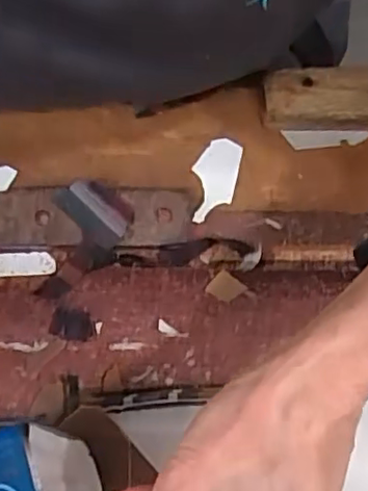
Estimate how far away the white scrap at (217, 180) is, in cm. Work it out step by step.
Opposite edges: (217, 138), (201, 223)
Real size ≈ 5.9 cm
Apparent size = √((217 − 201)² + (223 − 138)²) = 86 px
Focal length ≈ 640 px
Depth = focal length × real size ÷ apparent size = 640 × 5.9 ÷ 86 = 43.9 cm
